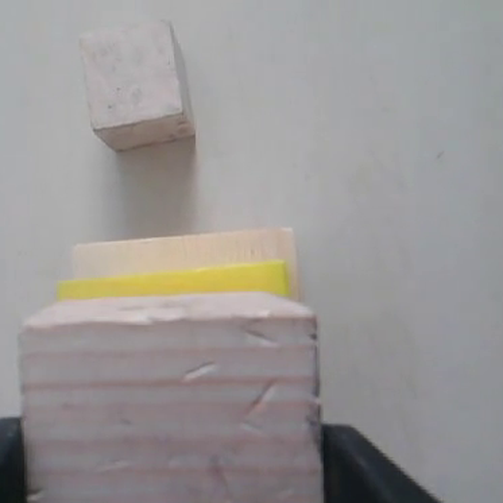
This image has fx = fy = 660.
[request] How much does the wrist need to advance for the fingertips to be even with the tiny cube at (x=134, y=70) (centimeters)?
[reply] ~18.6 cm.
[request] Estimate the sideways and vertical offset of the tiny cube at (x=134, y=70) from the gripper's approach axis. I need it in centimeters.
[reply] 1.8 cm to the left / 6.2 cm up.
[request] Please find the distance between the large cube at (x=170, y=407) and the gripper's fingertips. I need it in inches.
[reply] ~0.6 in.
